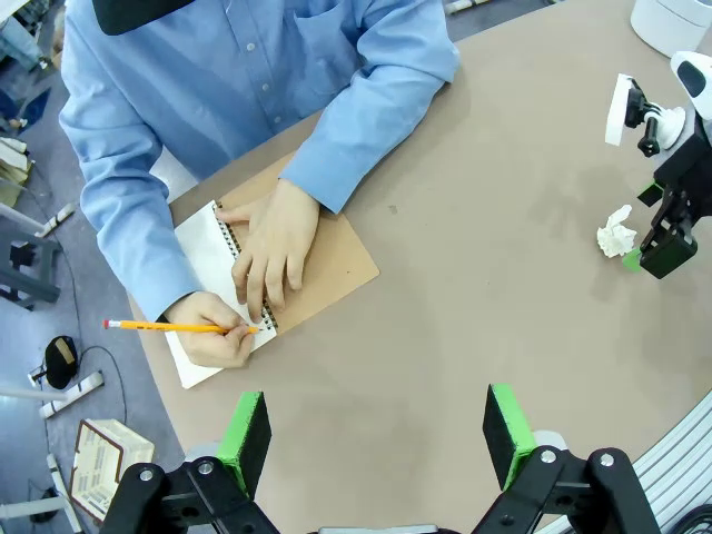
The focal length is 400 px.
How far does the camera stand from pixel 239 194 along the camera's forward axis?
52.1cm

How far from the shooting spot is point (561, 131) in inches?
18.22

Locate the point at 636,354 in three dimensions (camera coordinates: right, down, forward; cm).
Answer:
(32.2, 9.4, 37.7)

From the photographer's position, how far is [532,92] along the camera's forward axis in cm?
48.5

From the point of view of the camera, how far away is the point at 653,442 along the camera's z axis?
0.344 metres

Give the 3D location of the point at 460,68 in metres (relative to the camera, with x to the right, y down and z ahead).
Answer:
(0.151, -0.293, 0.516)

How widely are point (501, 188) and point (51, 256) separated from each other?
1.953 metres

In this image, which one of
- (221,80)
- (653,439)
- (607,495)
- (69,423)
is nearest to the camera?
(607,495)

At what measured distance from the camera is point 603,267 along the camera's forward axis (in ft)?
1.346

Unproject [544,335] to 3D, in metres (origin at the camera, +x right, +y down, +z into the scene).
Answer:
(0.208, 0.069, 0.406)

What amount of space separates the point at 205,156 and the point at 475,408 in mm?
509

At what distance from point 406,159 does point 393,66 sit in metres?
0.119

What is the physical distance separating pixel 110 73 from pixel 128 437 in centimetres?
131.9

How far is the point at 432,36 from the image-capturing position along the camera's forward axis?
0.432 m

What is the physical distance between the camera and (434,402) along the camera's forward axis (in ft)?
1.347

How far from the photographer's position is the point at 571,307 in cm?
40.7

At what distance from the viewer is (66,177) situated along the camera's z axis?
1.752 m

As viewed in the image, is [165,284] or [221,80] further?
[221,80]

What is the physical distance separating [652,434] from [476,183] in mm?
373

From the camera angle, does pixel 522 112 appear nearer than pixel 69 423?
Yes

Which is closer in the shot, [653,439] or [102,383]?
[653,439]

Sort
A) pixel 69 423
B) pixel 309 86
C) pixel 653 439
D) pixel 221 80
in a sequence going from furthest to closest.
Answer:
1. pixel 69 423
2. pixel 309 86
3. pixel 221 80
4. pixel 653 439

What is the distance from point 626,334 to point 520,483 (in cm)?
40.6
